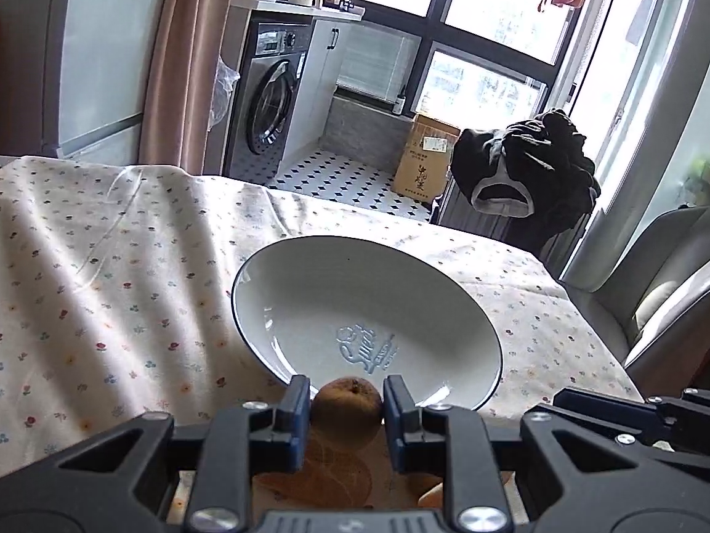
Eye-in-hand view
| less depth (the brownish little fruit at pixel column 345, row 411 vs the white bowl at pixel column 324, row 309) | brownish little fruit |
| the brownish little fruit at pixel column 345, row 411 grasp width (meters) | 0.022 |
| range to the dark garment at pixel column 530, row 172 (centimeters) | 116.7 |
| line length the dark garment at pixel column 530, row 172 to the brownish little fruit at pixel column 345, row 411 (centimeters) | 119.8 |
